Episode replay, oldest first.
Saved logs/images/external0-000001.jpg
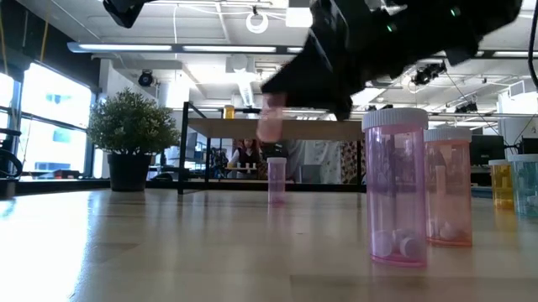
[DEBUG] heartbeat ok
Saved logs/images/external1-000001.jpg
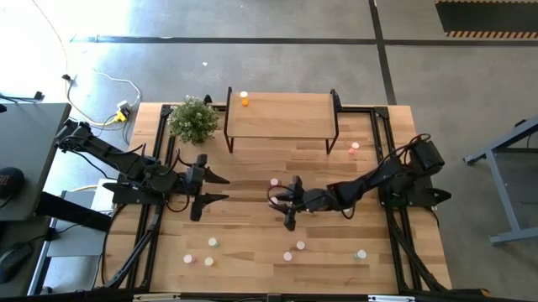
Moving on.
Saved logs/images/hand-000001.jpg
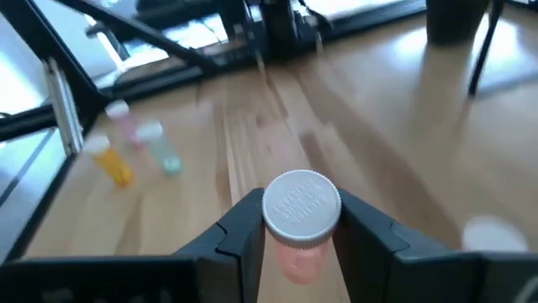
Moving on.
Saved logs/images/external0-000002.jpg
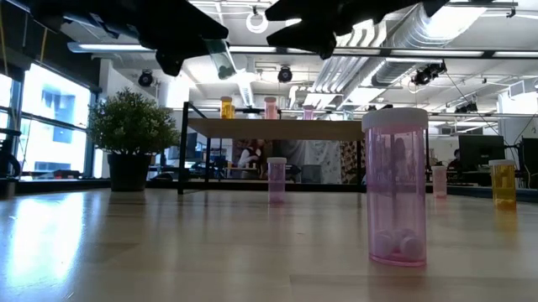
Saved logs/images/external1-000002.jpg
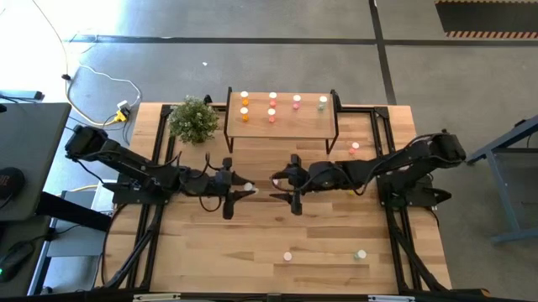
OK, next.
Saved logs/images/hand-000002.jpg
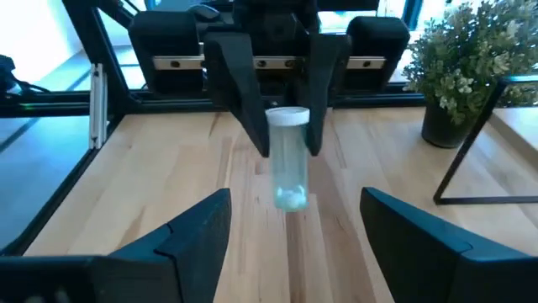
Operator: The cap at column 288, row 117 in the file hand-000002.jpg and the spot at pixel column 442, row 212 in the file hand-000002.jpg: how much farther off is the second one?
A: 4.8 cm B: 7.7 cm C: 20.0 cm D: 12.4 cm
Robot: C: 20.0 cm
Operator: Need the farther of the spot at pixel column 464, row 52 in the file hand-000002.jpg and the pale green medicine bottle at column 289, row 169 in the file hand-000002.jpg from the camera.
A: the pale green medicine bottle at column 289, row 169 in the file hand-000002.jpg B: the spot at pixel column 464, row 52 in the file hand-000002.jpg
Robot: B: the spot at pixel column 464, row 52 in the file hand-000002.jpg
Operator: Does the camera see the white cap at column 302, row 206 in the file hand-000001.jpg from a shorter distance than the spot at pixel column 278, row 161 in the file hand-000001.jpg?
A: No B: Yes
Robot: B: Yes
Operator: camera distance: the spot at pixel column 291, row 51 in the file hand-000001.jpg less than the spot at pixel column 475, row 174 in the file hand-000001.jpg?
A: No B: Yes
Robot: A: No
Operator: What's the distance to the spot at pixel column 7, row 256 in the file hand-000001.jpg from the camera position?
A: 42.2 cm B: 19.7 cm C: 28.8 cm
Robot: C: 28.8 cm
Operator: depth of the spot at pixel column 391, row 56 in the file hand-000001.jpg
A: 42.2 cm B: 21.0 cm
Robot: A: 42.2 cm
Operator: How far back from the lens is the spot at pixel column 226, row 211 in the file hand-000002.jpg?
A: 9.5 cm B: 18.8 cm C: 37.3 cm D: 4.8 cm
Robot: A: 9.5 cm
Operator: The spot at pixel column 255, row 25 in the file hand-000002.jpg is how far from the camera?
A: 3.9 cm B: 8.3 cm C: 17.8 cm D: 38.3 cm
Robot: C: 17.8 cm
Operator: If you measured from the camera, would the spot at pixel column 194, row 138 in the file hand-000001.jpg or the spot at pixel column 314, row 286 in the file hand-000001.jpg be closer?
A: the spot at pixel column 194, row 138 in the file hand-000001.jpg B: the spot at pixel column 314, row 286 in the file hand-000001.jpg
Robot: B: the spot at pixel column 314, row 286 in the file hand-000001.jpg
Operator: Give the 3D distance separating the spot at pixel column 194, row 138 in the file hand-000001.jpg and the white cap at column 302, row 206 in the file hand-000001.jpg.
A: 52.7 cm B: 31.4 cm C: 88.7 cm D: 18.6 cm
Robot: B: 31.4 cm
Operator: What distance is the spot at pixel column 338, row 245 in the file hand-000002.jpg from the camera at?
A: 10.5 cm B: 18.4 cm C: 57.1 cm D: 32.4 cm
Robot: D: 32.4 cm
